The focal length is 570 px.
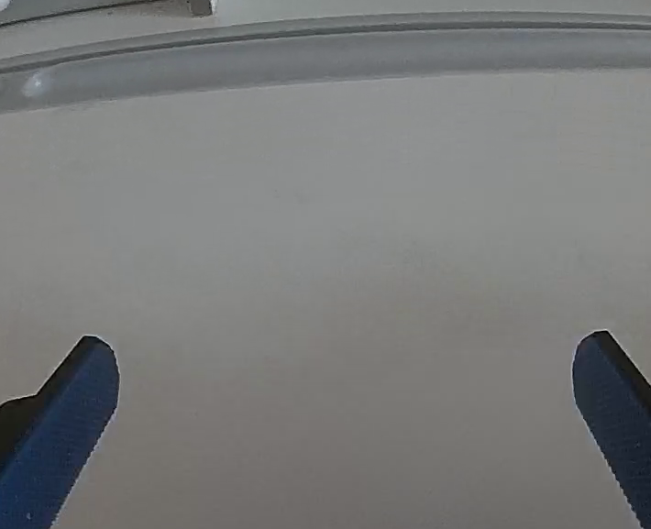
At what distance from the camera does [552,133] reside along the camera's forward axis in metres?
0.201

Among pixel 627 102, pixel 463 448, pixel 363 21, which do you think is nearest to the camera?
pixel 463 448

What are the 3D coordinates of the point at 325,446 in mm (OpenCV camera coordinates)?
(0, 46, 138)

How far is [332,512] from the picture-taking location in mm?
127

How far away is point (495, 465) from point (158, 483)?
85 mm

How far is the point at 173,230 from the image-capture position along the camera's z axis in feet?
0.601

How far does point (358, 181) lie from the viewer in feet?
0.629

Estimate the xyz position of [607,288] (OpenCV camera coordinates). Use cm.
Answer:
(8.6, 1.0, 15.8)

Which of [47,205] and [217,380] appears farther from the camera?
[47,205]

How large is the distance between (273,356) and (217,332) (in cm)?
1.8

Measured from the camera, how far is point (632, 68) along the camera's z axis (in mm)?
228

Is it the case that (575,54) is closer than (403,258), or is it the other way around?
(403,258)

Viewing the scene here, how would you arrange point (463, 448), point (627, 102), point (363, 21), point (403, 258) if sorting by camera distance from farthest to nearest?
point (363, 21), point (627, 102), point (403, 258), point (463, 448)

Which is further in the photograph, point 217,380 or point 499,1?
point 499,1

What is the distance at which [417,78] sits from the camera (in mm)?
227

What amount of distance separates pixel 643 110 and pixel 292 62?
15.8 cm

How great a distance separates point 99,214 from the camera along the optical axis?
189 mm

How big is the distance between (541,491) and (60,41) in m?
0.304

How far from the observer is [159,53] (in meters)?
0.258

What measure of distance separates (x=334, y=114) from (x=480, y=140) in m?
0.058

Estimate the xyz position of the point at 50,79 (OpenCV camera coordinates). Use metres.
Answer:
(-0.141, -0.090, 0.252)

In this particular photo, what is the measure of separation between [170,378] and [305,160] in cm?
9.2

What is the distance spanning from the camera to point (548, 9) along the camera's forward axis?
0.261 metres
